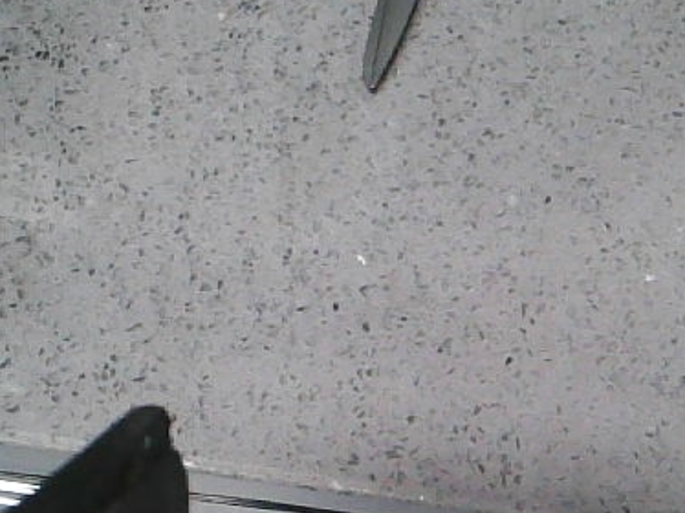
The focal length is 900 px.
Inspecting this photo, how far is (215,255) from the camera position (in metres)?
0.26

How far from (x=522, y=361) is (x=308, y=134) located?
9.3 cm

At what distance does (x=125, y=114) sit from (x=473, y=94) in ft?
0.35

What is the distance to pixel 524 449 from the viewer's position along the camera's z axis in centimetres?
24.3

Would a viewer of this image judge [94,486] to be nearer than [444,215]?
Yes

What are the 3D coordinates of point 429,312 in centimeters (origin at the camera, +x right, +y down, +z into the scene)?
(2.5, 1.6, 25.6)

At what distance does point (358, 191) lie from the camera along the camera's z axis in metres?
0.27

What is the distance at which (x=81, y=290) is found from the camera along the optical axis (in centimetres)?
25.1

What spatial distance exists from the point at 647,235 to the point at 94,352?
0.534ft

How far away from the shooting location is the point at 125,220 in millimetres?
259

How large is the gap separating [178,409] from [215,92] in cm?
9.6

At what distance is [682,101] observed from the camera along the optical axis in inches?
11.39

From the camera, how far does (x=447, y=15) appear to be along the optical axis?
29.5 cm

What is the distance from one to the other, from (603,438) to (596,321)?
0.03m

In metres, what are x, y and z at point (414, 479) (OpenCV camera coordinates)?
(0.019, 0.058, 0.239)

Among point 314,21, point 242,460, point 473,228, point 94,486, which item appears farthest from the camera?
point 314,21

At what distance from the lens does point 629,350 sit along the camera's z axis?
25.6 cm

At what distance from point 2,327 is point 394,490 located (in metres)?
0.11

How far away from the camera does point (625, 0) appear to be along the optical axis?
0.30 m

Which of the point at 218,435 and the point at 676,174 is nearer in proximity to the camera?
the point at 218,435

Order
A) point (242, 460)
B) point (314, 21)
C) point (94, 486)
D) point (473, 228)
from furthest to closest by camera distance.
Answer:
point (314, 21) > point (473, 228) > point (242, 460) > point (94, 486)

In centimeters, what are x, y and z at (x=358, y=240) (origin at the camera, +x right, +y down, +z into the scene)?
(0.5, -0.5, 26.2)

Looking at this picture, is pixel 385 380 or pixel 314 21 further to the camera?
pixel 314 21
